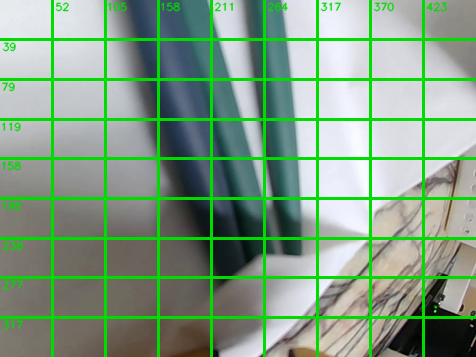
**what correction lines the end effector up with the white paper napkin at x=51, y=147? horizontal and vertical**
1.1 in to the left / 2.6 in up

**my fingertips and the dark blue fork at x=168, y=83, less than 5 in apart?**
yes

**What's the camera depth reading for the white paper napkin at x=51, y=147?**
1.9 in

